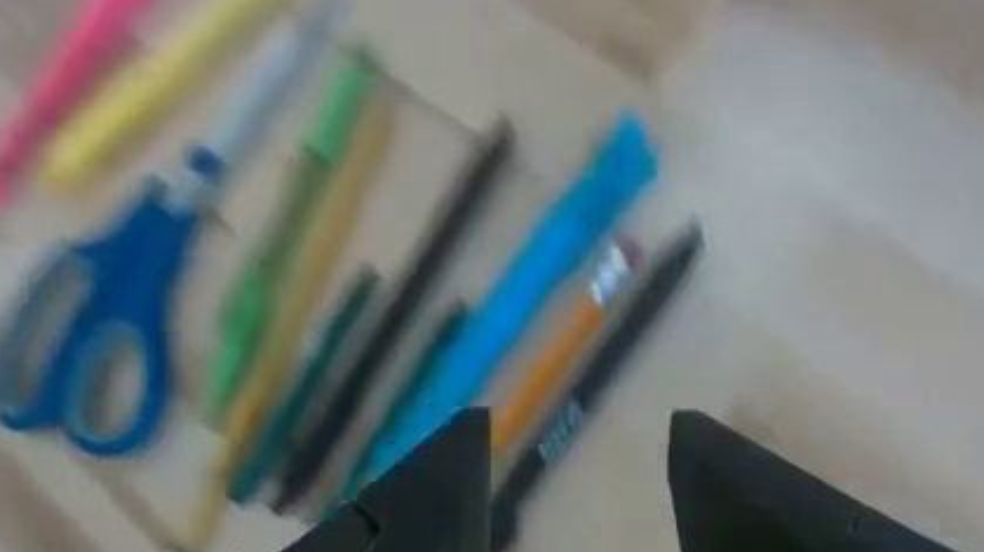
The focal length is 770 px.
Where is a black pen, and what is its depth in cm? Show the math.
Pixel: (468, 196)
Opposite edges: (276, 511), (510, 125)
Span in pixels = sqrt((510 - 276)**2 + (511 - 125)**2) = 451 px
True span ~ 14.7 cm
Distance = focal length * true span / span in pixels = 770 * 14.7 / 451 = 25.1 cm
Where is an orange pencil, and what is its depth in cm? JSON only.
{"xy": [609, 283], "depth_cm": 23.3}
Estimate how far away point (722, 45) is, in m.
0.239
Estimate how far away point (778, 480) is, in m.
0.082
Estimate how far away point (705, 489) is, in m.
0.090
